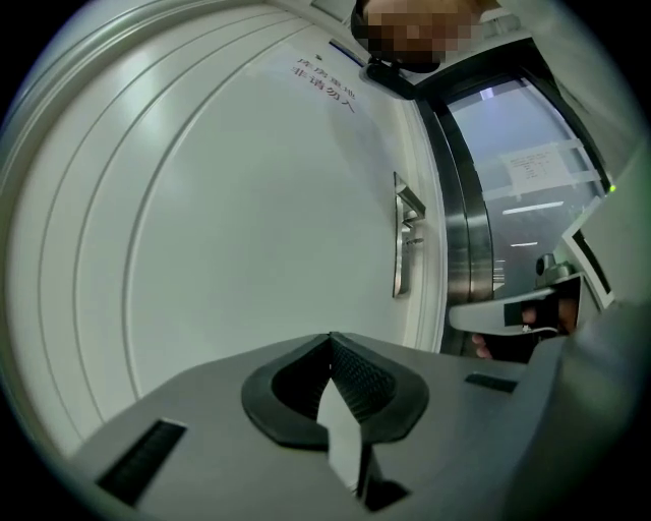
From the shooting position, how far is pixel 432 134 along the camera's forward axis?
24.90 inches

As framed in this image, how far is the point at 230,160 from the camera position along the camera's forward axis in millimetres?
147

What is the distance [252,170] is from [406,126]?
0.63 meters

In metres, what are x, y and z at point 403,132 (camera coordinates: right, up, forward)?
(0.290, 0.476, 0.441)

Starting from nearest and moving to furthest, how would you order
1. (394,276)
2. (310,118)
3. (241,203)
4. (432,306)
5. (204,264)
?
(204,264)
(241,203)
(310,118)
(394,276)
(432,306)

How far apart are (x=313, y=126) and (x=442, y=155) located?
824 millimetres

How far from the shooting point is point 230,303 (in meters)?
0.14

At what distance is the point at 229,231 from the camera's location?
0.15 meters

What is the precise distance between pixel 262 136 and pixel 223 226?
13.8cm

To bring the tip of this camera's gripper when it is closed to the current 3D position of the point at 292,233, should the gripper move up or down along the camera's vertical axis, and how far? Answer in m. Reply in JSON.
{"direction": "up", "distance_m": 0.087}

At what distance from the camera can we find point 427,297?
0.36 metres

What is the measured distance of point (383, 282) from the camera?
30.2 cm

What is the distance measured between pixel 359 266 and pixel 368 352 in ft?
0.64

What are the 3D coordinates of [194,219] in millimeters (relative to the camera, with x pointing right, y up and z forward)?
(-135, 42, 127)

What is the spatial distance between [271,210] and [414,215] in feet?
1.08

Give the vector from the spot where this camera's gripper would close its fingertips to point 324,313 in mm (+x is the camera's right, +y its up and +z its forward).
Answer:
(-9, -25, 104)

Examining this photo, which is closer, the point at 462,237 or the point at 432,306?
the point at 432,306

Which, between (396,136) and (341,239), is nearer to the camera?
(341,239)

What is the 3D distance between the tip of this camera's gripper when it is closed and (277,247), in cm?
11.8

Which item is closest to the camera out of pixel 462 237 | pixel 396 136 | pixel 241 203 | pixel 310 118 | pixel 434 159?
pixel 241 203

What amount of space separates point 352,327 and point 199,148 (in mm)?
332

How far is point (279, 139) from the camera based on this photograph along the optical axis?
183 mm

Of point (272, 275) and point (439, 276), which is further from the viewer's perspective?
point (439, 276)

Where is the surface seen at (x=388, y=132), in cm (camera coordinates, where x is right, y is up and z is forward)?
(19.4, 39.7, 37.9)

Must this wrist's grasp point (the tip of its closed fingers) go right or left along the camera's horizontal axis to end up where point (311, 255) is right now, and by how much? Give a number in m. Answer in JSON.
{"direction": "left", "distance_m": 0.027}

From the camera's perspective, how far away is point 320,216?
0.722ft

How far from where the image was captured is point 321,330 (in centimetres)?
20.8
